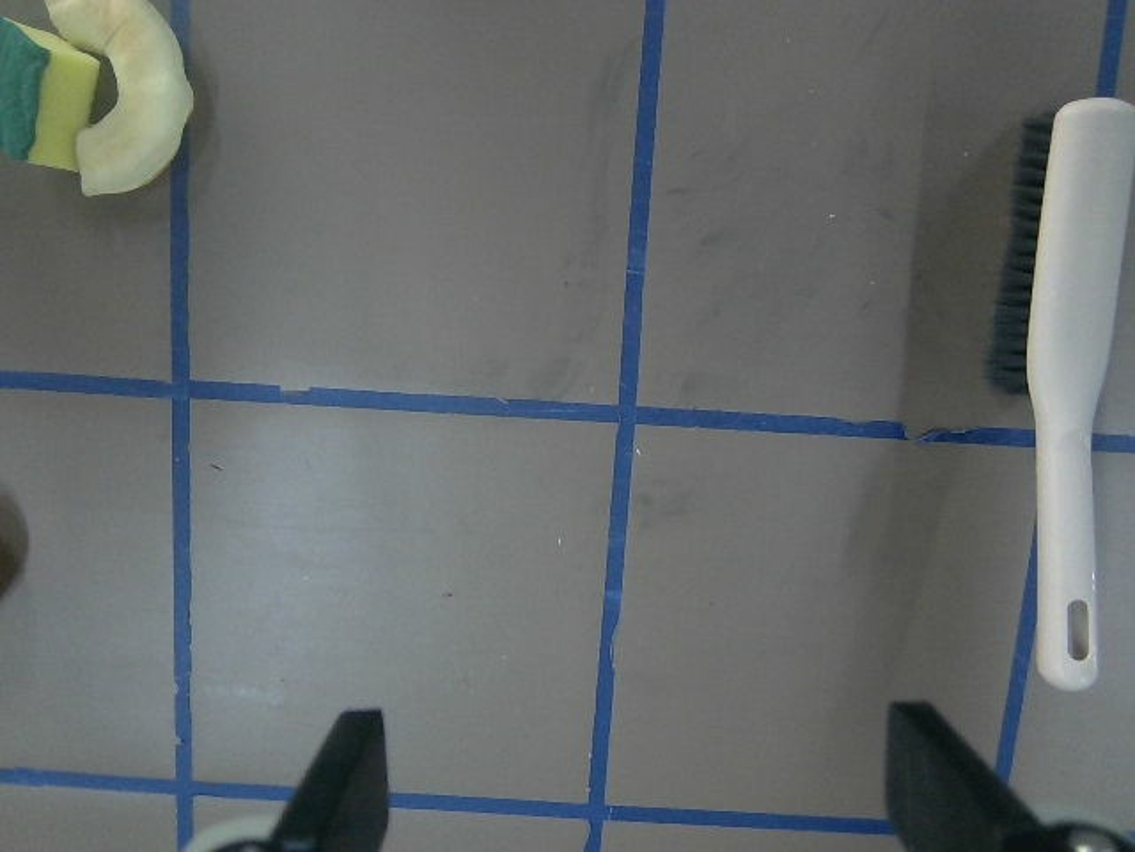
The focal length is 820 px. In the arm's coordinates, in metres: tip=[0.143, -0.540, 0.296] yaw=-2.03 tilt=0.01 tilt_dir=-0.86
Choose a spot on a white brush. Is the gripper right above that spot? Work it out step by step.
White brush: pixel (1075, 355)
Where the gripper would land: (594, 484)
Error right in the picture ≈ 0.227 m
Error up in the picture ≈ 0.064 m
Picture right, in the arm's axes = (cos(yaw), sin(yaw)) = (cos(-2.03), sin(-2.03)) = (-0.443, -0.896)
Picture up, in the arm's axes = (-sin(yaw), cos(yaw)) = (0.896, -0.443)
Move = error right × picture right + error up × picture up = 0.227 × (-0.443, -0.896) + 0.064 × (0.896, -0.443) = (-0.043, -0.232) m
Goal = tip + move = (0.143, -0.540) + (-0.043, -0.232) = (0.100, -0.772) m
Length of the move = √((-0.043)² + (-0.232)²) = 0.236 m
Lined up (within 0.02 m)? 0.236 ≥ 0.02, so no
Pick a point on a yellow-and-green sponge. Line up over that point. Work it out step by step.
Yellow-and-green sponge: pixel (39, 93)
Where the gripper would land: (594, 484)
Error right in the picture ≈ -0.259 m
Error up in the picture ≈ 0.202 m
Picture right, in the arm's axes = (cos(yaw), sin(yaw)) = (cos(-2.03), sin(-2.03)) = (-0.443, -0.896)
Picture up, in the arm's axes = (-sin(yaw), cos(yaw)) = (0.896, -0.443)
Move = error right × picture right + error up × picture up = -0.259 × (-0.443, -0.896) + 0.202 × (0.896, -0.443) = (0.296, 0.143) m
Goal = tip + move = (0.143, -0.540) + (0.296, 0.143) = (0.439, -0.397) m
Length of the move = √(0.296² + 0.143²) = 0.329 m
Lined up before the move (within 0.02 m)? 0.329 ≥ 0.02, so no
